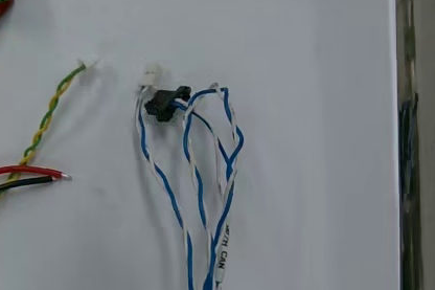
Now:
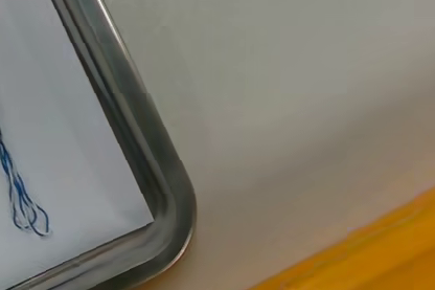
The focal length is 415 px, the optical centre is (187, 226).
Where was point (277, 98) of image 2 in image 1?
out of view
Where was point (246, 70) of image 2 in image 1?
out of view
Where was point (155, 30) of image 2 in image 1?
out of view
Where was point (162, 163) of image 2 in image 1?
out of view
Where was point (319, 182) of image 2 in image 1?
out of view
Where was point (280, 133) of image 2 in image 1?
out of view
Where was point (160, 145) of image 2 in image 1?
out of view
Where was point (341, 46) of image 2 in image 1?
out of view
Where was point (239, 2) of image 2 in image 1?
out of view
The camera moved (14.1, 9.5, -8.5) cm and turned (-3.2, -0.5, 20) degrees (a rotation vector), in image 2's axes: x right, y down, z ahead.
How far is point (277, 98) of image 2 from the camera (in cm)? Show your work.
Same point in image 1: out of view, so can't triangulate
Estimated depth ≈ 24.7 cm
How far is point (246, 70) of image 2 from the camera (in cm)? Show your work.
Same point in image 1: out of view, so can't triangulate
Estimated depth ≈ 24.2 cm
